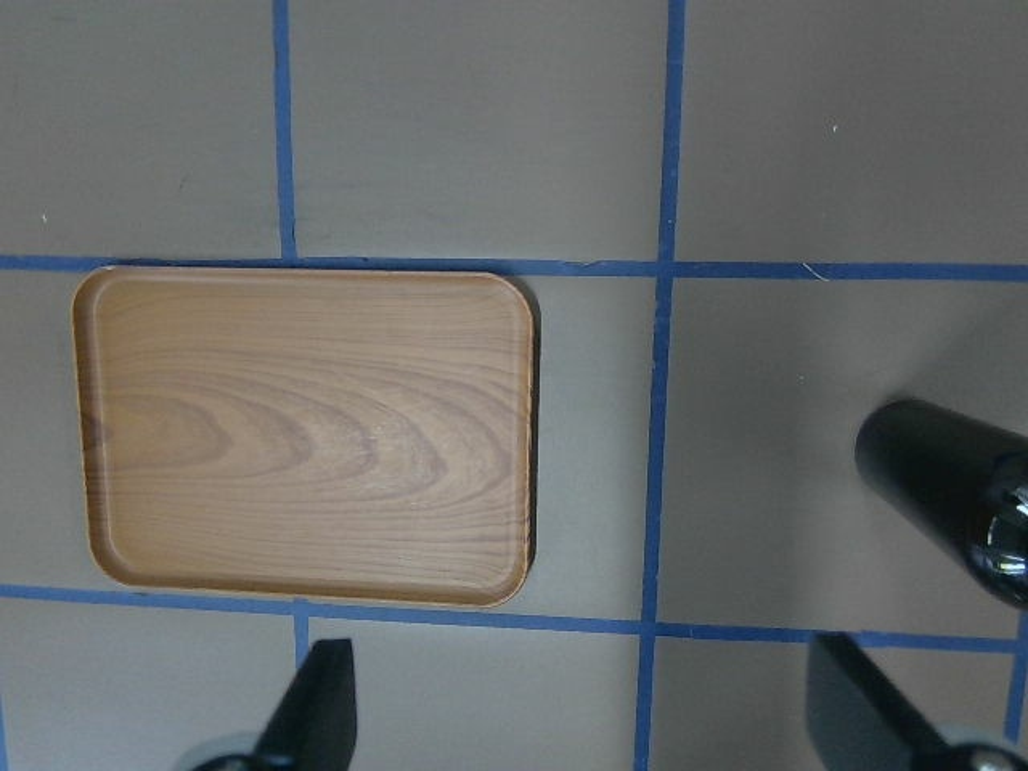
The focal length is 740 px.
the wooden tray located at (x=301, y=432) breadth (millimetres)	311
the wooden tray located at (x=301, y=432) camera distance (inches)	19.7
